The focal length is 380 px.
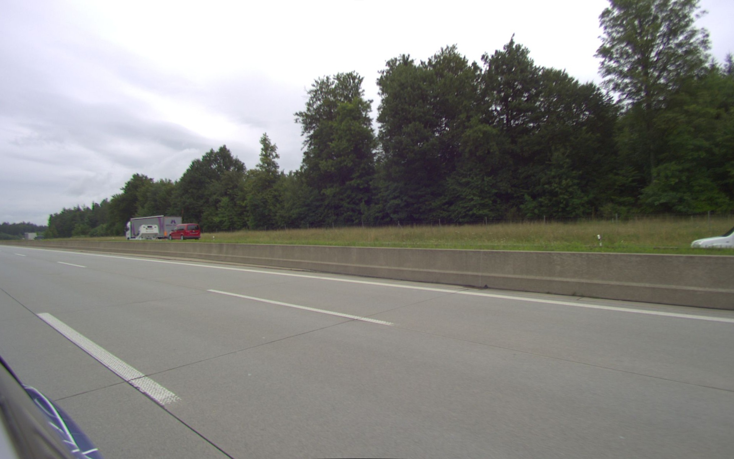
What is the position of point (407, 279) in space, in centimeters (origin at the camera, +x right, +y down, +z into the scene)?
(145, 155, 1188)

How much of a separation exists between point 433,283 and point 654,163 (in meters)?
40.1

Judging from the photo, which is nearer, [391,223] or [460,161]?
[460,161]

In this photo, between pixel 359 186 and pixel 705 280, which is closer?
pixel 705 280

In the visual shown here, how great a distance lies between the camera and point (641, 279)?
316 inches

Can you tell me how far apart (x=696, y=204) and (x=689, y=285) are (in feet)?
122

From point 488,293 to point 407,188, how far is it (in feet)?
158

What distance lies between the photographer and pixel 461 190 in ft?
158

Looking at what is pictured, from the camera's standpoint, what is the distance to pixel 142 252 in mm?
29096

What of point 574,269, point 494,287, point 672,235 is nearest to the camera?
point 574,269

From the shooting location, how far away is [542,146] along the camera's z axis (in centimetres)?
4333

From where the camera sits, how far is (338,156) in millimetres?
71882

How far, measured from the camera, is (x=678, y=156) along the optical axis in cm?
3797

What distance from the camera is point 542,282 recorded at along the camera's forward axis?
30.4 feet

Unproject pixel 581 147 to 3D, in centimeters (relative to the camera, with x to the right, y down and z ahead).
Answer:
(2391, -848, 4147)

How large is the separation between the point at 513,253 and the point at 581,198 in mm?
37675

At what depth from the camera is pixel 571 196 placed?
136 ft

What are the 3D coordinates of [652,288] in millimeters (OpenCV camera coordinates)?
(5980, 1206, 7830)

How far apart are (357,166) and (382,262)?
51.6 m

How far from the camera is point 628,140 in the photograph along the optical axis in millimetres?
44185

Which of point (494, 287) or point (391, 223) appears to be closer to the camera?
point (494, 287)

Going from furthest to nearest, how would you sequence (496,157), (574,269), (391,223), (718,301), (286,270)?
(391,223) > (496,157) > (286,270) > (574,269) > (718,301)

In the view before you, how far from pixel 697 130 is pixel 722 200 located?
7124 mm
